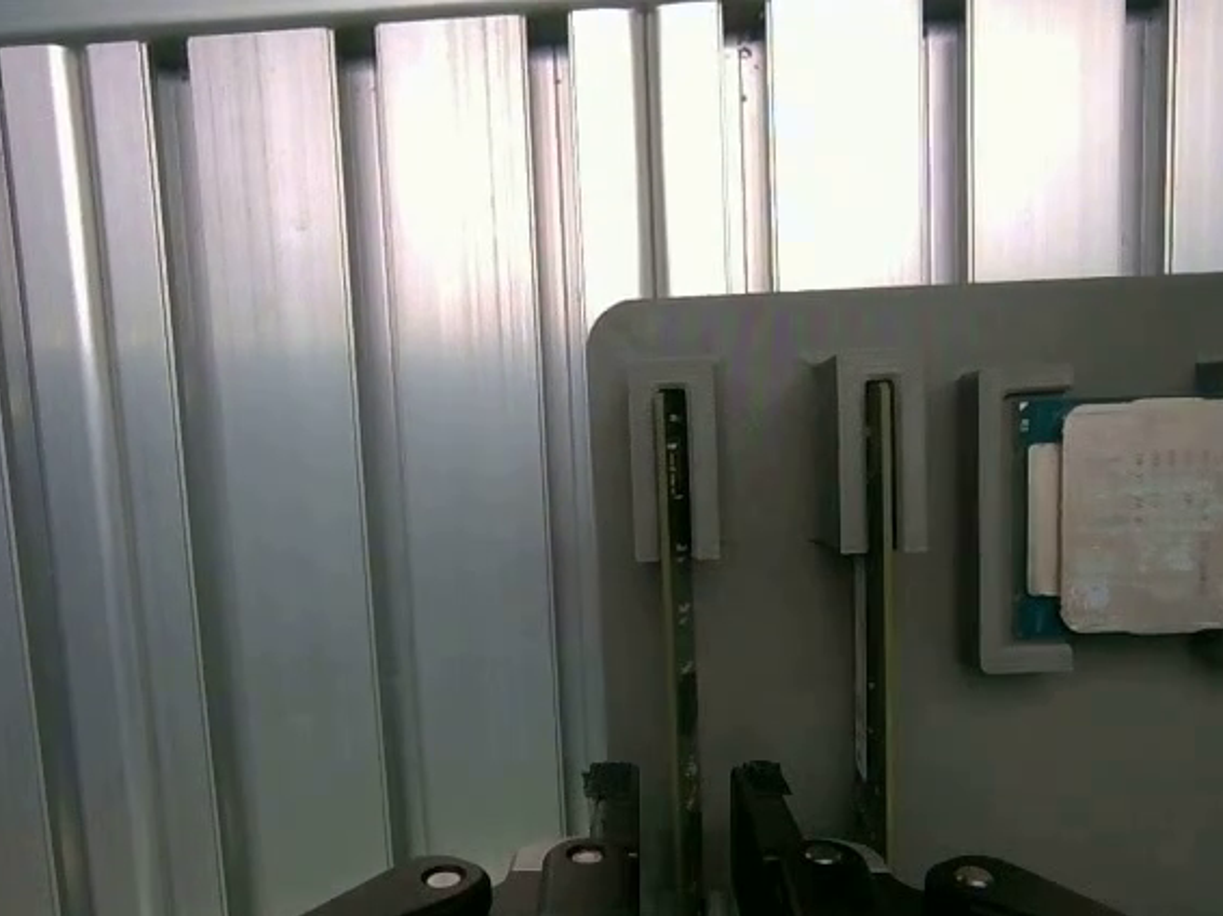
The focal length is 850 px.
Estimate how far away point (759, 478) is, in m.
0.170
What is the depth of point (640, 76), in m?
0.172
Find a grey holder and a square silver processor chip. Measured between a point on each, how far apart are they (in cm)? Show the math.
Grey holder: pixel (841, 376), depth ≈ 14.7 cm
Square silver processor chip: pixel (1167, 476), depth ≈ 15.3 cm
Difference across the image ≈ 6.3 cm
Depth difference = 15.3 - 14.7 = 0.6 cm
Distance = √(difference across the image² + depth difference²) = √(6.3² + 0.6²) = 6.3 cm
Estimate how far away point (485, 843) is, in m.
0.188
